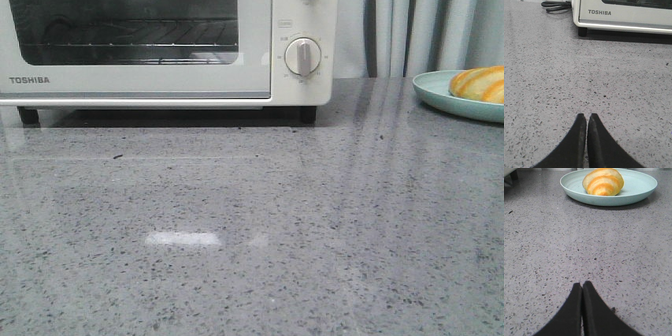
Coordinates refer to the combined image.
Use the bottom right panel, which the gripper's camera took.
**How much more forward travel do the fingers need to be level with the striped golden bread @ (x=603, y=181)? Roughly is fine. Write numbers in words.**
twenty-five centimetres

**What left-right and up-down translation of the end effector aligns it with the striped golden bread @ (x=603, y=181), leaving depth alone? Roughly is fine. Write numbers in words.**
right by four centimetres / up by seven centimetres

